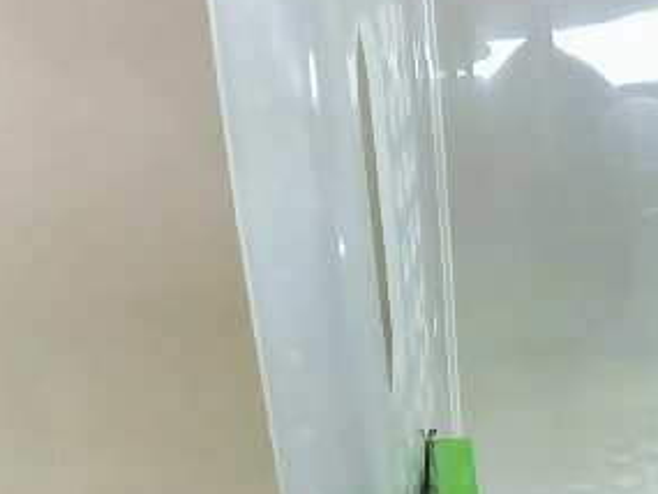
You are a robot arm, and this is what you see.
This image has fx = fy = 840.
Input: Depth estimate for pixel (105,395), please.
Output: Approximately 24.3 cm
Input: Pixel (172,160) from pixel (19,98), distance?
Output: Approximately 4.8 cm
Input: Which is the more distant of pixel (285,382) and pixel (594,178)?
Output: Pixel (594,178)
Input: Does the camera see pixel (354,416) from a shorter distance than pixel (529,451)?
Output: Yep
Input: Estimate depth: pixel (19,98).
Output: Approximately 21.6 cm
